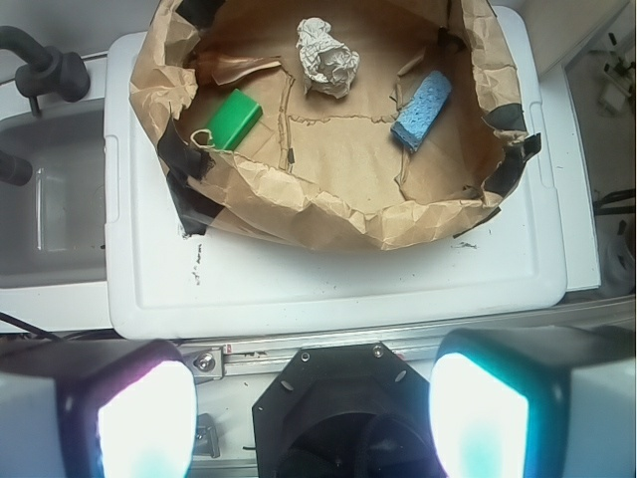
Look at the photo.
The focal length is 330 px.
**Question:** Find a white lid. Give the pixel, then the depth in centimetres.
**Answer:** (x=329, y=284), 28.1 centimetres

**Question:** Find the paper basin. Give the pixel, then the depth in centimetres.
**Answer:** (x=329, y=214), 17.9 centimetres

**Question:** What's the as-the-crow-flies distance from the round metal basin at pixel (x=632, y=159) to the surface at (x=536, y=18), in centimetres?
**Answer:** I can't tell, because I don't see any round metal basin.

**Question:** Let me know the depth of the surface at (x=168, y=289). [centimetres]
**Answer:** 28.4 centimetres

**Question:** Where in the image can you see the blue sponge?
**Answer:** (x=422, y=111)

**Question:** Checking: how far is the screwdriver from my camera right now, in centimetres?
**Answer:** This image doesn't seem to have a screwdriver in it.

